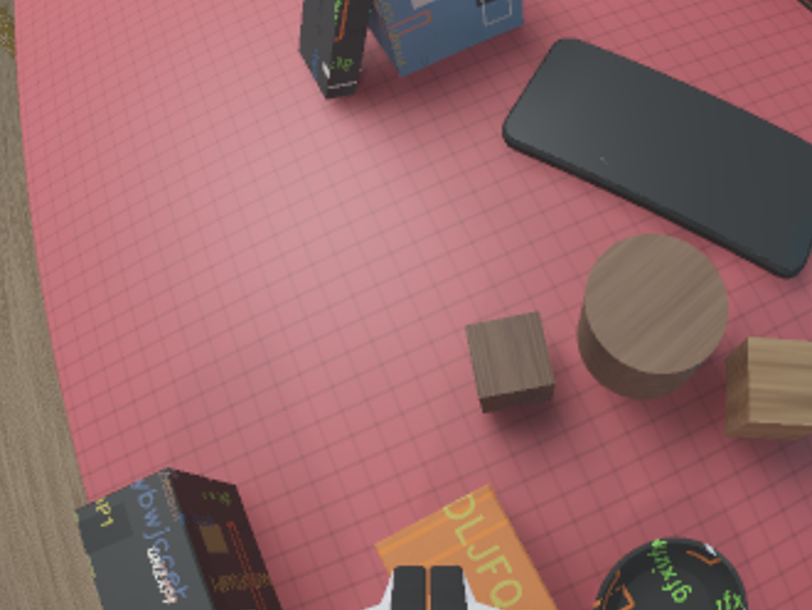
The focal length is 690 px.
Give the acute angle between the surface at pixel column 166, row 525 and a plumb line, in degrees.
90
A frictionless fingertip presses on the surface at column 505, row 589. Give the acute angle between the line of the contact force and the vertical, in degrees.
0
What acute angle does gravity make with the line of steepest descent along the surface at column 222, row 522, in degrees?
0
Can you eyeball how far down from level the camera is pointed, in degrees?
68
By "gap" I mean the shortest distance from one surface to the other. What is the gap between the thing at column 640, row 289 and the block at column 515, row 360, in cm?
1.5
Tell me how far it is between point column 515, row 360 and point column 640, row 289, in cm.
5.4
